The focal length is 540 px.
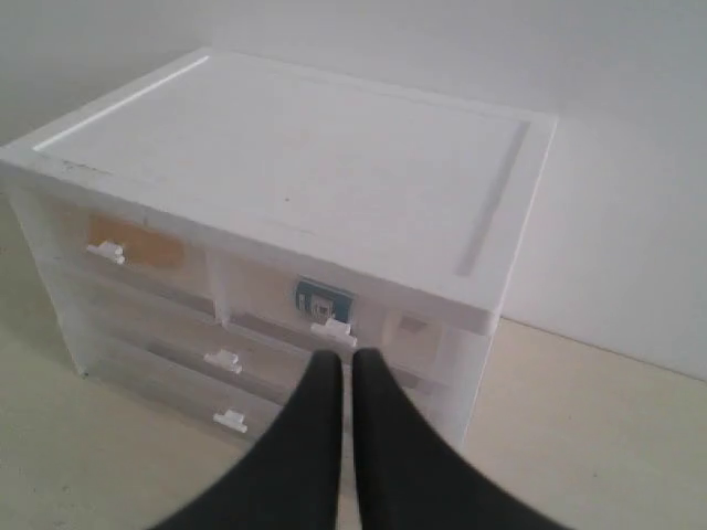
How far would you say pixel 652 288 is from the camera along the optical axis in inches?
19.80

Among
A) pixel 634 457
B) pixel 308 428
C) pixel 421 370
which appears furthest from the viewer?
pixel 634 457

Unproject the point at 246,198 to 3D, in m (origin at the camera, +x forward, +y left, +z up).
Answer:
(0.356, 0.068, 0.028)

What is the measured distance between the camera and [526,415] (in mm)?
503

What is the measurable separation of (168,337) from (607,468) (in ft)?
1.25

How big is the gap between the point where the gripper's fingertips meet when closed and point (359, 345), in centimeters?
22.5

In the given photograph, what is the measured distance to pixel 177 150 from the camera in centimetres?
40.0

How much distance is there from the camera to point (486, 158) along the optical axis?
1.321ft

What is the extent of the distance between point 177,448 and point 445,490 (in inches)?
17.77

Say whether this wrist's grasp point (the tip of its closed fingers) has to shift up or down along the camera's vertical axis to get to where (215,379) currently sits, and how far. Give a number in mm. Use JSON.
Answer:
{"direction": "down", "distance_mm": 77}

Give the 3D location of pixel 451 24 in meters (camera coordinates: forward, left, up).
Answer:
(0.443, -0.081, 0.175)

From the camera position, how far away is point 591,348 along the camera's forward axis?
571 millimetres

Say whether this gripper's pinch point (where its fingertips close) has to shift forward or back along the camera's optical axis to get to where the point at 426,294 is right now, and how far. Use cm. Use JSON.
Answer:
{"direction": "forward", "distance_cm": 16.6}

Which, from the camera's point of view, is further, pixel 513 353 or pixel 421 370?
pixel 513 353

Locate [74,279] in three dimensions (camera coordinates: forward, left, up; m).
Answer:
(0.440, 0.221, -0.031)

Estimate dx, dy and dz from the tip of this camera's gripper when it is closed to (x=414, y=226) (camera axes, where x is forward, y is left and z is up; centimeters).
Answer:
(21.6, -4.0, 4.1)

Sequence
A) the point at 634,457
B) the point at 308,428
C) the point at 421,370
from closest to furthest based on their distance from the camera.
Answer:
the point at 308,428 < the point at 421,370 < the point at 634,457

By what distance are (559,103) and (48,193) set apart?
1.272 ft

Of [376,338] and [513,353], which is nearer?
[376,338]

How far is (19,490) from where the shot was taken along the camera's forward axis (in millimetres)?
430

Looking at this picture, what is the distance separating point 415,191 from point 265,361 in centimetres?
16.3

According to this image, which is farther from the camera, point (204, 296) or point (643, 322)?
point (643, 322)

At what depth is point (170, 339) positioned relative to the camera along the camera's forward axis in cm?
43.0

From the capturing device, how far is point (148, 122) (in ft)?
1.43

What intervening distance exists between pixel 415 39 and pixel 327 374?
0.41 metres

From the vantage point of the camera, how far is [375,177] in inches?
15.05

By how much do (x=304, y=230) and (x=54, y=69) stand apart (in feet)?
1.70
